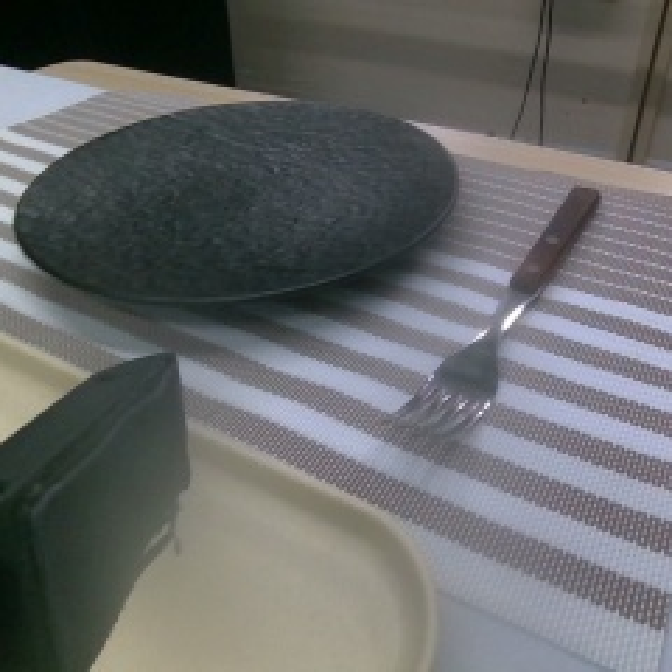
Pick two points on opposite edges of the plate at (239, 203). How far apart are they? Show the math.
Real span: about 19.9 cm
Opposite edges: (14, 224), (457, 180)
Span in pixels = sqrt((457 - 14)^2 + (224 - 180)^2) = 445 px
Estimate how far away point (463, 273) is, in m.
0.275
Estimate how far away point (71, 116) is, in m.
0.422
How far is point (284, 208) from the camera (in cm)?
30.6
